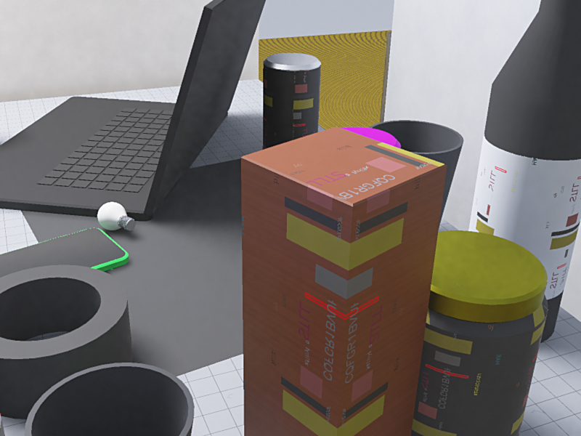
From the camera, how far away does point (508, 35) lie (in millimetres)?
955

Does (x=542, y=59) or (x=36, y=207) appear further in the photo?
(x=36, y=207)

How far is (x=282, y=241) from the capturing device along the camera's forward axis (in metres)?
0.324

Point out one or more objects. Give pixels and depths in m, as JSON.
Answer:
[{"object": "bulb", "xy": [115, 217], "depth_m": 0.654}, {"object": "jar", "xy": [479, 336], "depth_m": 0.359}]

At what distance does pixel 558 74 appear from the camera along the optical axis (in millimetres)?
437

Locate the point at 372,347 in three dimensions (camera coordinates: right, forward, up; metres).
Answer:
(0.040, 0.334, -0.062)

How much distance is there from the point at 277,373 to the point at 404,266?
0.294 ft

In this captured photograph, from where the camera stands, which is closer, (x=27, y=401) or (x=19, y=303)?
(x=27, y=401)

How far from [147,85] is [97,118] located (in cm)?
21.3

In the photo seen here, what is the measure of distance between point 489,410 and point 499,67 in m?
0.704

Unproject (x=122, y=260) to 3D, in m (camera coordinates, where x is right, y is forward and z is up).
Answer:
(-0.147, 0.608, -0.037)

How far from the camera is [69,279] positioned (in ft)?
1.651

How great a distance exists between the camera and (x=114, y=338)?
0.457 metres

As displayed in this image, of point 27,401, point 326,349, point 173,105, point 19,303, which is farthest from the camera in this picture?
point 173,105

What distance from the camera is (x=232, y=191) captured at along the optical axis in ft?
2.483

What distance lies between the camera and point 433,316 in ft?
1.208

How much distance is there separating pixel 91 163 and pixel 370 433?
20.74 inches

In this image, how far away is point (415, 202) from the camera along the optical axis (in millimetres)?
316
